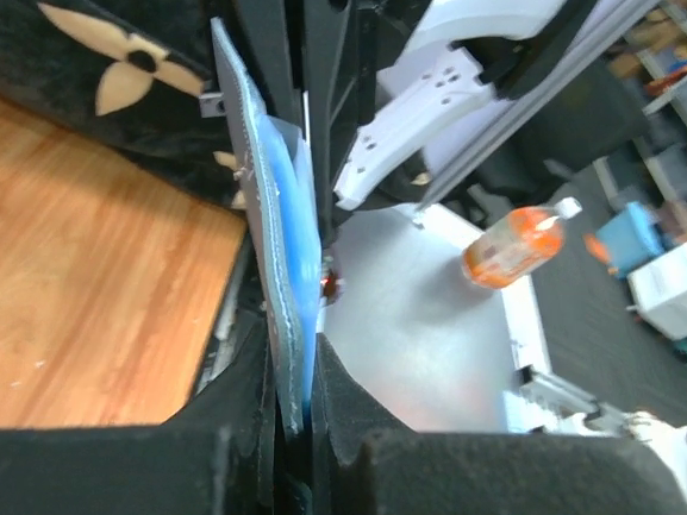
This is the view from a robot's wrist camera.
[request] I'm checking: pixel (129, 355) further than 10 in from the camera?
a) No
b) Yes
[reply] b) Yes
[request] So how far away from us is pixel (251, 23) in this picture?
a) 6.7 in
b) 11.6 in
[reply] a) 6.7 in
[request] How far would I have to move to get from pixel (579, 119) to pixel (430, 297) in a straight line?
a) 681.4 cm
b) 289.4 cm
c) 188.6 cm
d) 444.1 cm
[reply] c) 188.6 cm
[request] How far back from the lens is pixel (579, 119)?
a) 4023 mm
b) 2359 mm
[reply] b) 2359 mm
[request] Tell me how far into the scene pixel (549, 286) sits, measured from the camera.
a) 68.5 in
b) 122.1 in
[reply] b) 122.1 in
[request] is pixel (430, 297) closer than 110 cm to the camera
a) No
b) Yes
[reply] b) Yes
